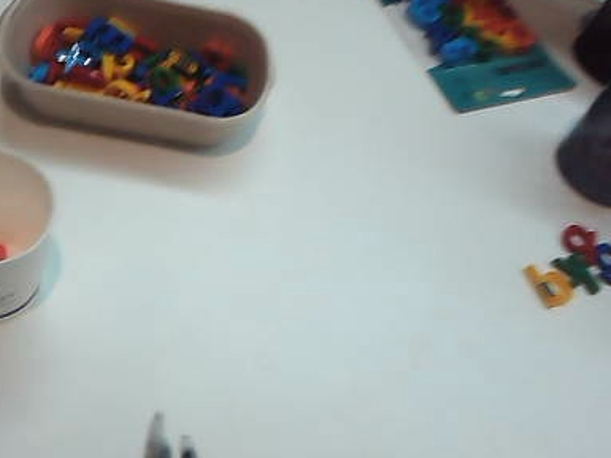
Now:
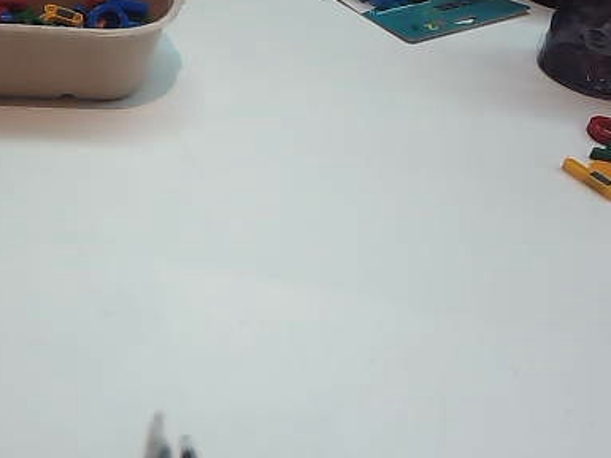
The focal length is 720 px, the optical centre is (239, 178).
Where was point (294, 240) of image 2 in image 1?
[306, 303]
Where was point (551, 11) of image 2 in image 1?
[596, 93]
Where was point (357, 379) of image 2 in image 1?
[316, 420]
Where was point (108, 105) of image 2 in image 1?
[204, 152]
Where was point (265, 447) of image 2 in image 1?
[249, 455]
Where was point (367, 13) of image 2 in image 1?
[432, 70]
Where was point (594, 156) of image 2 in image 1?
[553, 265]
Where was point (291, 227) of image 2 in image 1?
[307, 292]
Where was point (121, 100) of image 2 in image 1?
[214, 147]
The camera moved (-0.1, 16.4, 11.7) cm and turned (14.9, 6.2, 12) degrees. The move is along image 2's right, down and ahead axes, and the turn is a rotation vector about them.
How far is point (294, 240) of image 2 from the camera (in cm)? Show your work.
Same point in image 1: (306, 303)
Lens distortion: small
With the camera's turn undone = (306, 303) rotated by (-14.9, -6.2, -12) degrees = (277, 497)
Shift in y = 497 - 240 = 257 px
Pixels from centre = 497 - 178 = 319 px
Depth = (focal length * move down - pixels from centre * move ahead) / shift = (720 * 16.4 - 319 * 11.7) / 257 = (11808 - 3732.3) / 257 = 8075.7 / 257 = 31.4 cm
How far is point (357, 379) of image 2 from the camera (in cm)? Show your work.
Same point in image 1: (316, 420)
Lens distortion: small
With the camera's turn undone = (316, 420) rotated by (-14.9, -6.2, -12) degrees = (318, 632)
Shift in y = 632 - 379 = 253 px
Pixels from centre = 632 - 178 = 454 px
Depth = (focal length * move down - pixels from centre * move ahead) / shift = (720 * 16.4 - 454 * 11.7) / 253 = (11808 - 5311.8) / 253 = 6496.2 / 253 = 25.7 cm
